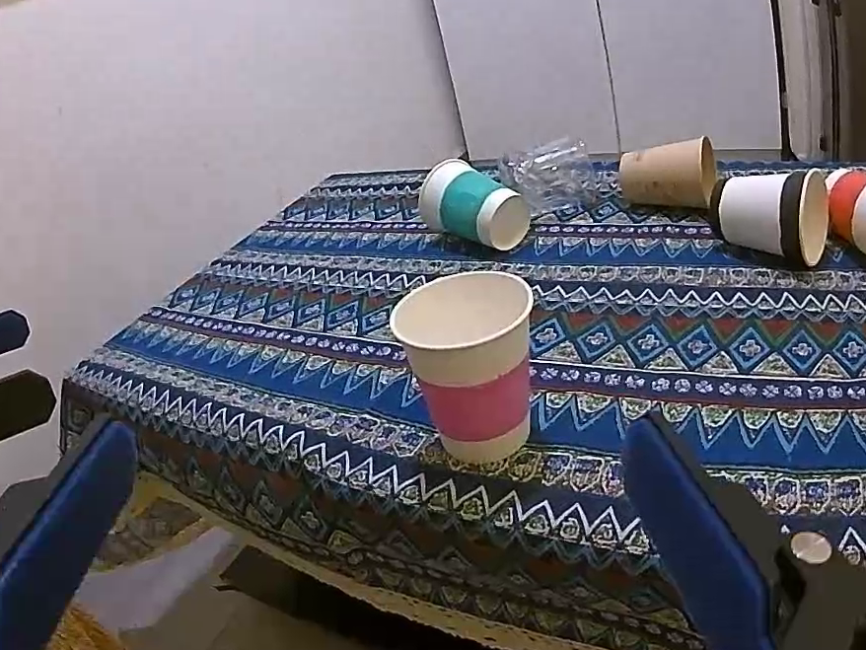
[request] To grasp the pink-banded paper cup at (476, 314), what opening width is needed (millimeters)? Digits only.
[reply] 62
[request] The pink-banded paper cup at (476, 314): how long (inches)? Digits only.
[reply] 4.2
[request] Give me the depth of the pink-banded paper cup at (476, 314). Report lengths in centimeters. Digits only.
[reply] 33.6
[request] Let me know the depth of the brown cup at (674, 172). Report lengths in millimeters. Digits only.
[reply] 503
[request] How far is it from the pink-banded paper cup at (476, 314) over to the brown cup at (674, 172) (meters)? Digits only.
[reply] 0.295
